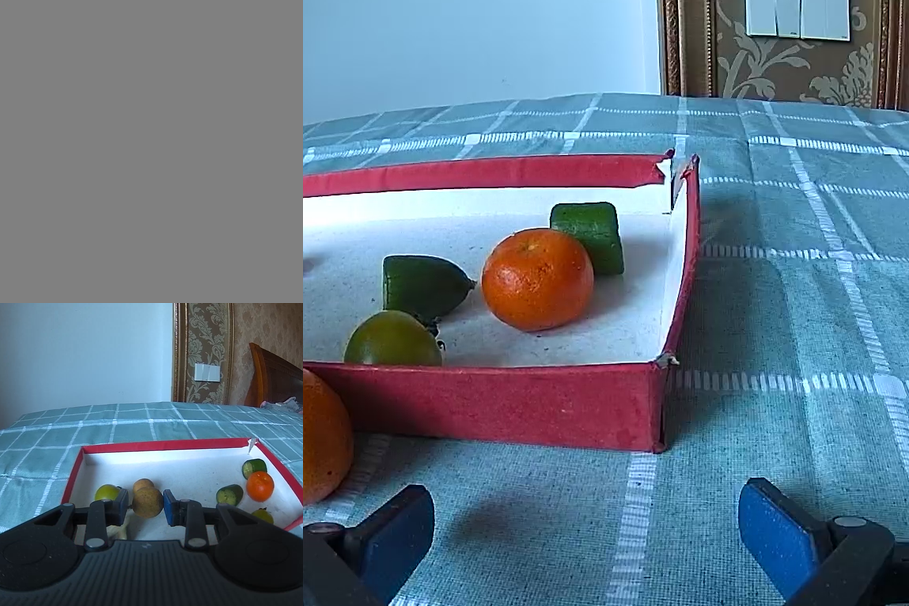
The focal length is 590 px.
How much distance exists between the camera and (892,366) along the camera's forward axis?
0.688ft

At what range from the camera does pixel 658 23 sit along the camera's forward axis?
766 mm

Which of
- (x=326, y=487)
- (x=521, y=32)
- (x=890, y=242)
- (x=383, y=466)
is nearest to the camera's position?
(x=326, y=487)

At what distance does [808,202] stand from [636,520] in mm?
257

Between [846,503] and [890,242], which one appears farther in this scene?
[890,242]

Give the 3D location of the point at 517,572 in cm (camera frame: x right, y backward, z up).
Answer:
(-2.3, -14.2, -7.0)

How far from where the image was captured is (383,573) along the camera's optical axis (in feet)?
0.315

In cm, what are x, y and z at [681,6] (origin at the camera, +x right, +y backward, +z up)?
(10.6, -75.2, 41.8)

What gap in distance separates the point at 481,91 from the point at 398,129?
31.5cm

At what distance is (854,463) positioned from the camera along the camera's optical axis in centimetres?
16.8

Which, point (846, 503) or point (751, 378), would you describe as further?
point (751, 378)

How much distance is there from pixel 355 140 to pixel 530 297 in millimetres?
455

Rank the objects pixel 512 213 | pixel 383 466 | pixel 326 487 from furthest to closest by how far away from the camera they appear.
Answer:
pixel 512 213
pixel 383 466
pixel 326 487

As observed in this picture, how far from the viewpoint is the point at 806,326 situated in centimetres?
23.4

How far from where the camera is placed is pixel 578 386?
164 millimetres

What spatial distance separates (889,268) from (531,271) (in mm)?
179

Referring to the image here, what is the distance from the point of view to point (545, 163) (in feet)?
1.072

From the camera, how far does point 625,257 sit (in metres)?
0.287

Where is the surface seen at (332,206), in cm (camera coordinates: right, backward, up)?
(-17.4, -34.7, 6.5)

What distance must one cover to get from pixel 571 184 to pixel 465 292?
0.109 metres

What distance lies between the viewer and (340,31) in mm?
776

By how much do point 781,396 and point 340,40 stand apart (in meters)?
0.867

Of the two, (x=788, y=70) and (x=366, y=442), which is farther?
(x=788, y=70)
